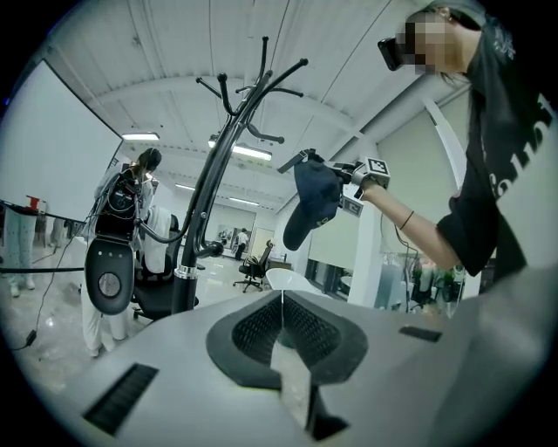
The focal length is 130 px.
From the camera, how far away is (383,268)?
1.26 meters

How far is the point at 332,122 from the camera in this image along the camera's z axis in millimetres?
1490

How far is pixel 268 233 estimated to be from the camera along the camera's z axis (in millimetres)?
4580

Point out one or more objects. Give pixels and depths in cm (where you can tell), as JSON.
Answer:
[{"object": "cap", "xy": [312, 204]}, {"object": "stand", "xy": [209, 183], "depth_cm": 25.8}]

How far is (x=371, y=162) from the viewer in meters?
0.30

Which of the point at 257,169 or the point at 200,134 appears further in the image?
the point at 257,169

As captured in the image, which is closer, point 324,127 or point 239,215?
point 324,127

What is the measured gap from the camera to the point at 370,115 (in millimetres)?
1186

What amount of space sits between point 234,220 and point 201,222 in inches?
183.81

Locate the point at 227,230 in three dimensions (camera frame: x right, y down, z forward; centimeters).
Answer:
(-194.6, 27.7, 455.3)

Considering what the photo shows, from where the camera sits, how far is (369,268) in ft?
3.79

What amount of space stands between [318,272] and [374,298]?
176.0cm

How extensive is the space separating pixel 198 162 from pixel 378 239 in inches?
179.57

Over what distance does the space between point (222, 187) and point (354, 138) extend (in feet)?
14.33

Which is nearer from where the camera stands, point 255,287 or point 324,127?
point 324,127

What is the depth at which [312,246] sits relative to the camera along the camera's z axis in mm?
2894

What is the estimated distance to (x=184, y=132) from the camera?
218.9cm

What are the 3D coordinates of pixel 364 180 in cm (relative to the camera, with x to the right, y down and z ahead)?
(21.3, -11.1, 29.8)
